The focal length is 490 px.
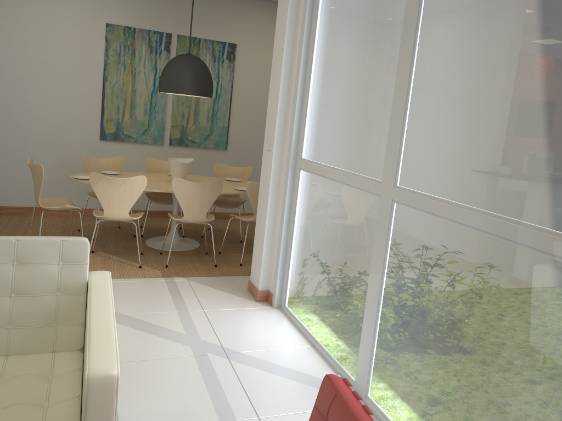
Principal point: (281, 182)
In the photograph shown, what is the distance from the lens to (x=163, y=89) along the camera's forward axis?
204 inches

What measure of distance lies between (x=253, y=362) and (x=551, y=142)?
7.28ft

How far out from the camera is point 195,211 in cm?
480

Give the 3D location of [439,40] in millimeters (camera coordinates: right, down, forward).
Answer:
(769, -686, 2352)

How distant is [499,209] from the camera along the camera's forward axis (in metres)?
1.96

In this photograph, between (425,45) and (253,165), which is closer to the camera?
(425,45)

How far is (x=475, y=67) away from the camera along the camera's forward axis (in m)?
2.12

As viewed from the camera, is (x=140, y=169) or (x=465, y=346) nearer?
(x=465, y=346)

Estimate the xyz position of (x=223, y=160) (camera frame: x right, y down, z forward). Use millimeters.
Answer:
(-841, -305, 7061)

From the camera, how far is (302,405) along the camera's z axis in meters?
2.70

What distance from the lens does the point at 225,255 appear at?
540cm

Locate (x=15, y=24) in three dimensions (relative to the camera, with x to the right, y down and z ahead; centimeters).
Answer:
(-321, -190, 587)

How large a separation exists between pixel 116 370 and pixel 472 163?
162cm

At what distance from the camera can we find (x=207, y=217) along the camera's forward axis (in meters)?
5.09

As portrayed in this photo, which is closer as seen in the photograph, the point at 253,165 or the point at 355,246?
the point at 355,246

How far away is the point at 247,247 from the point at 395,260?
3388 mm

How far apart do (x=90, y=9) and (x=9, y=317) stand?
5060mm

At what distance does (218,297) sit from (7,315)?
219 cm

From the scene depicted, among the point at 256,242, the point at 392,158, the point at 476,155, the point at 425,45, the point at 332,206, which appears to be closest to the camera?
the point at 476,155

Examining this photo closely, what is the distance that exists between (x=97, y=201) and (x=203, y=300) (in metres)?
3.16

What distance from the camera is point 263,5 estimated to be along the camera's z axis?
6.90m

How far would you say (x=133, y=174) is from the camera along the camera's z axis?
5.78 meters

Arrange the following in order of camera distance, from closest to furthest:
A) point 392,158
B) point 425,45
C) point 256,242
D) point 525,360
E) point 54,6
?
point 525,360 < point 425,45 < point 392,158 < point 256,242 < point 54,6
